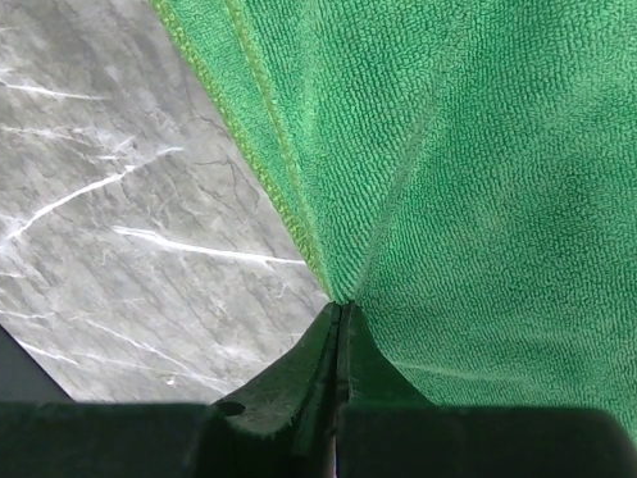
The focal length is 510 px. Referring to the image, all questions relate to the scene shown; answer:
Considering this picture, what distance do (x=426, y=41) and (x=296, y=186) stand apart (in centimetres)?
5.4

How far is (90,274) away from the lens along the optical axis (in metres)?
0.204

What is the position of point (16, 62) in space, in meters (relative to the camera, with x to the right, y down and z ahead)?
(-0.089, -0.052, 0.157)

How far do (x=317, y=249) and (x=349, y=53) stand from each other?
0.194 ft

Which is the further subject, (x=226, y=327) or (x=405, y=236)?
(x=226, y=327)

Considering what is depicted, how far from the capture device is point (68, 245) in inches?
7.80

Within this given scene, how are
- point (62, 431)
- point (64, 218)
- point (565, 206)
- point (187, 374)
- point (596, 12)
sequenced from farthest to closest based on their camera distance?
point (187, 374), point (64, 218), point (565, 206), point (596, 12), point (62, 431)

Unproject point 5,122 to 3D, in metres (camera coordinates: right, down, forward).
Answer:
(-0.101, -0.038, 0.172)

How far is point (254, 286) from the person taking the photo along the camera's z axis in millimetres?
180

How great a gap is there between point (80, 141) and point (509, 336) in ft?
0.491

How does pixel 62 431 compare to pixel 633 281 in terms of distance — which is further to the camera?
pixel 633 281

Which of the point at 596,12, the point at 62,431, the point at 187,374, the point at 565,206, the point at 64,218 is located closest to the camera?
the point at 62,431

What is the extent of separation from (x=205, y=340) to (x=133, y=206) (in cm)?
6.3

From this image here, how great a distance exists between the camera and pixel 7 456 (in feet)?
0.109

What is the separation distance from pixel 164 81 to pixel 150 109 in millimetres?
11

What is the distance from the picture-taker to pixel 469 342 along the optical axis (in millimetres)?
159

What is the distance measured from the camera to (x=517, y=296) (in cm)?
14.5

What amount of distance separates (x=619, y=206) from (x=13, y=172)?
194 millimetres

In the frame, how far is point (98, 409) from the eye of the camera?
0.035 meters

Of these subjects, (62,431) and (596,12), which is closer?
(62,431)

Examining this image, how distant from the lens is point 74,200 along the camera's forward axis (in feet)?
0.600

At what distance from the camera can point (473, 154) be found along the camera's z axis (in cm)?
12.6

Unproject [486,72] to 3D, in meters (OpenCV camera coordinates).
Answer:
(0.039, -0.038, 0.114)
